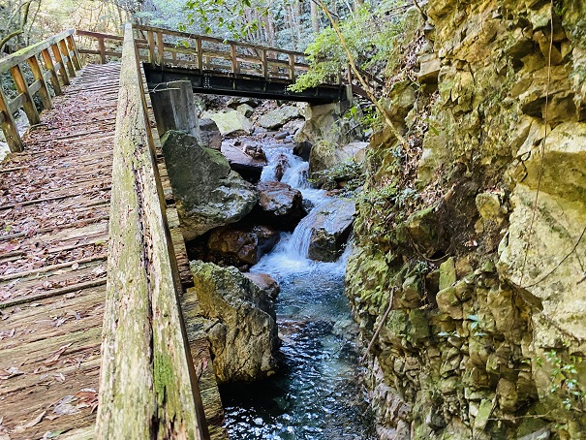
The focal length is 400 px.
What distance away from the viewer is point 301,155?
16250 millimetres

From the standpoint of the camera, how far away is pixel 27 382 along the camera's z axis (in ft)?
6.26

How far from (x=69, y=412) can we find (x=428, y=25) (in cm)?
583

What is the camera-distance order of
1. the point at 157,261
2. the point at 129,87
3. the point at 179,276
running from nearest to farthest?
the point at 157,261 → the point at 179,276 → the point at 129,87

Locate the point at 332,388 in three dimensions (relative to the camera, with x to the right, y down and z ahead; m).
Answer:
(0.62, 2.61, 6.14)

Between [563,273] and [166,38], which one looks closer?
[563,273]

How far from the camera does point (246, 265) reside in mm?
10930

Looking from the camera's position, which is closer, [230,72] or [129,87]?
[129,87]

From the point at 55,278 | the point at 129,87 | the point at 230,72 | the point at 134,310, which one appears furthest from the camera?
the point at 230,72

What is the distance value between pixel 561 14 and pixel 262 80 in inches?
496

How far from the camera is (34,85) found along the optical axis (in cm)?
692

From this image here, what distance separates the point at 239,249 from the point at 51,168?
20.8 ft

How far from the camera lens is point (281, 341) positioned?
733cm

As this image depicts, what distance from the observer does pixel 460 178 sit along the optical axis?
434cm

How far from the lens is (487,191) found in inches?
153

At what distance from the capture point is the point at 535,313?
3.18 metres

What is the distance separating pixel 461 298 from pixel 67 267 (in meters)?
3.46

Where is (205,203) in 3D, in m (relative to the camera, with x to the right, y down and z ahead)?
(-2.41, -0.47, 10.92)

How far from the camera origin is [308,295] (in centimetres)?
916

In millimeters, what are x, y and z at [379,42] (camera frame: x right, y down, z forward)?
(1943, -4006, 8914)

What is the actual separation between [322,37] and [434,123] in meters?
5.77

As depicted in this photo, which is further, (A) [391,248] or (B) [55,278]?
(A) [391,248]

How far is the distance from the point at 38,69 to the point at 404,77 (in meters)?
6.42
